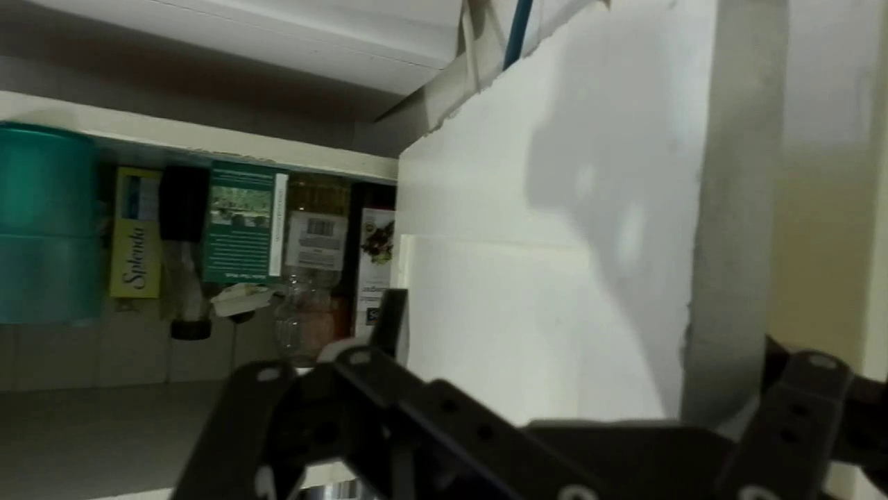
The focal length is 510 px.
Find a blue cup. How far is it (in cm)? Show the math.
Location: (45, 229)
Edges: (53, 128), (53, 323)
Size in the image = 323 - 128 = 195 px
Physical size: about 14.2 cm
Distance = focal length * physical size / size in the image = 510 * 14.2 / 195 = 37.1 cm
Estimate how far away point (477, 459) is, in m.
0.078
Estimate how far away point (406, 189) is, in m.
0.454
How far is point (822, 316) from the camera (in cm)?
22.7
